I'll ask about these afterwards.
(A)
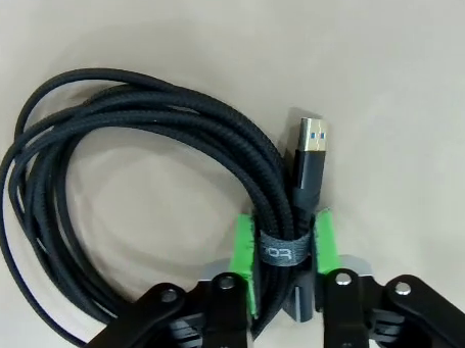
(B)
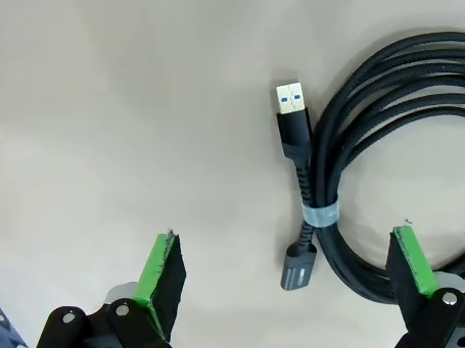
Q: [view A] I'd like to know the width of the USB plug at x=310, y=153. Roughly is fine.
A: 0.01 m
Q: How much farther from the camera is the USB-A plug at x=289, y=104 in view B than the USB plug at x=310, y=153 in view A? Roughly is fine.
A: 0.03 m
